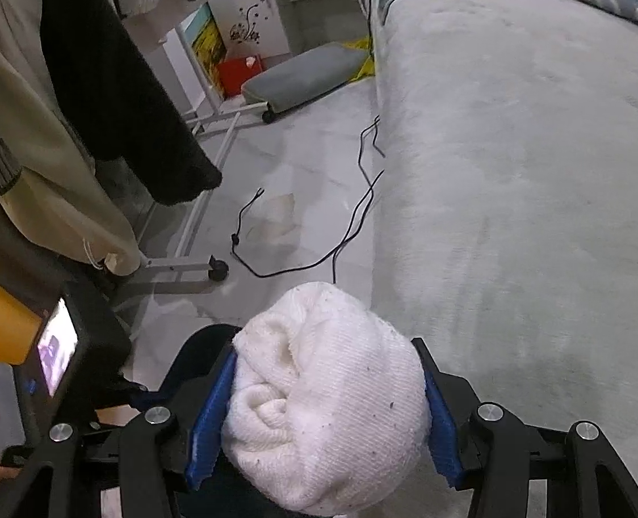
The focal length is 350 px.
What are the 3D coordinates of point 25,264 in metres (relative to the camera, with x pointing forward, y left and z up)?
(0.456, 0.521, -0.011)

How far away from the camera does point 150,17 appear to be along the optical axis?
714 millimetres

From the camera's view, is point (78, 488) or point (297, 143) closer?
point (78, 488)

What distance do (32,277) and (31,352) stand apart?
0.471m

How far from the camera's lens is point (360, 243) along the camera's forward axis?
2.500 feet

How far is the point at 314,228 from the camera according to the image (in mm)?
819

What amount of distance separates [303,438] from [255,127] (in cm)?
121.7

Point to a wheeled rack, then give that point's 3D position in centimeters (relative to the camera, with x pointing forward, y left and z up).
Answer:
(188,264), at (75.8, 29.7, -1.3)

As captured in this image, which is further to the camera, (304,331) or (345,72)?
(345,72)

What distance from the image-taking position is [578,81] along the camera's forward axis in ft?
0.882

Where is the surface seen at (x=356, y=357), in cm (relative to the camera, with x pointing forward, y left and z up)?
(8.5, -0.9, -2.5)

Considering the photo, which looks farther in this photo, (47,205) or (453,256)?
(47,205)

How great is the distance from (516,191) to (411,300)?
0.105 metres

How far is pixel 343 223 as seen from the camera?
80.9 cm

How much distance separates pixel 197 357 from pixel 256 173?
0.714m

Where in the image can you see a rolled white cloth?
[330,406]

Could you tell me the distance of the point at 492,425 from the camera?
6.6cm

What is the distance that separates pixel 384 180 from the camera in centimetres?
34.5

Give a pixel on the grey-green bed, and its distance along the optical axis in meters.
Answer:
[552, 156], 0.215 meters

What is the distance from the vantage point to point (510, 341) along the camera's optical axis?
155mm
